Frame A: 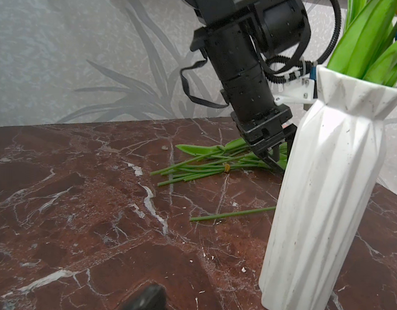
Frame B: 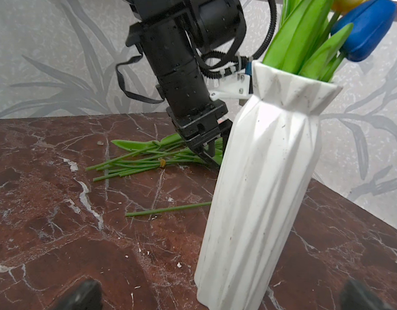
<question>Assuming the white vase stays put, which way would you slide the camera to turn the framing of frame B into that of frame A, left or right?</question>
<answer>Left.</answer>
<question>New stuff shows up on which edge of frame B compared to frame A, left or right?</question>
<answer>Right.</answer>
